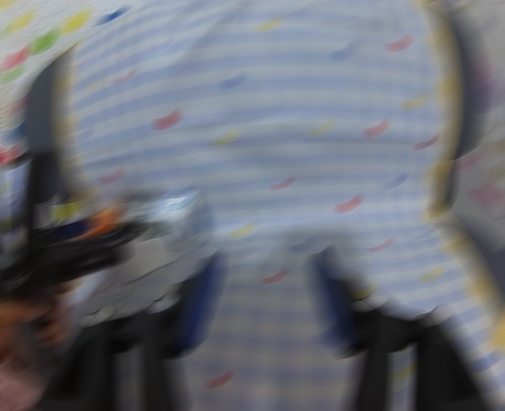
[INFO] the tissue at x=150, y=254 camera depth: 10.4 in
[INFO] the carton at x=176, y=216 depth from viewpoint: 10.5 in
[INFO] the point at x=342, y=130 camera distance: 9.6 in
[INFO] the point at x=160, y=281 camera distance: 9.8 in
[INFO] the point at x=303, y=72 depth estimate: 8.7 in
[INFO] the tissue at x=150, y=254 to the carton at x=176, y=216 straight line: 2.4 in
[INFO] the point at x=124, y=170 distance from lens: 11.1 in
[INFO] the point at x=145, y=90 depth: 9.0 in
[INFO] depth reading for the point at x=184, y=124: 9.8 in
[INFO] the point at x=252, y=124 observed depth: 9.8 in
